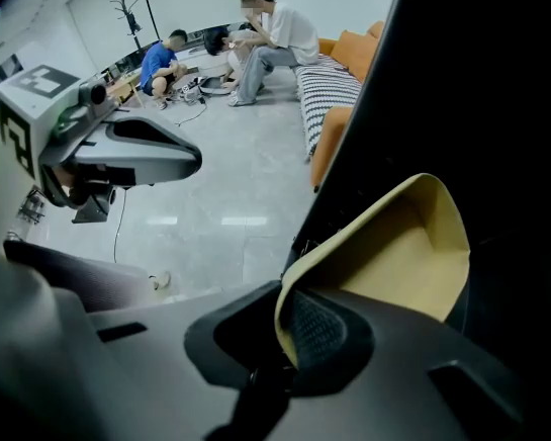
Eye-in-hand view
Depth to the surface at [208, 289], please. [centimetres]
70.1 centimetres.

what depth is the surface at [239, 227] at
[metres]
Close to 0.809 metres.

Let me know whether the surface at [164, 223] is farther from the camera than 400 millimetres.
Yes.

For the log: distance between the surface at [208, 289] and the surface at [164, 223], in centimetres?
Straight line: 49.1 centimetres.

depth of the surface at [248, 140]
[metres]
Looks like 1.030 metres.

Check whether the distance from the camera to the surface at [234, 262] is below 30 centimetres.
No.

